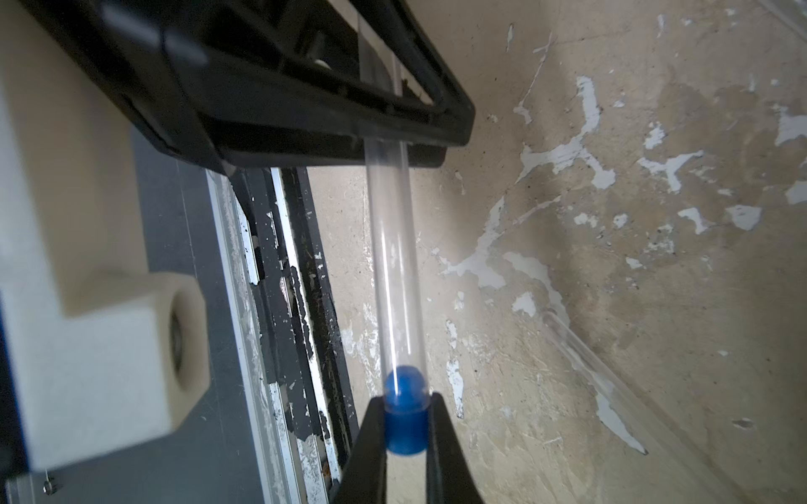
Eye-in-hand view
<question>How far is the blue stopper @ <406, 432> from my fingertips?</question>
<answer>The blue stopper @ <406, 432> is 1.3 cm away.</answer>
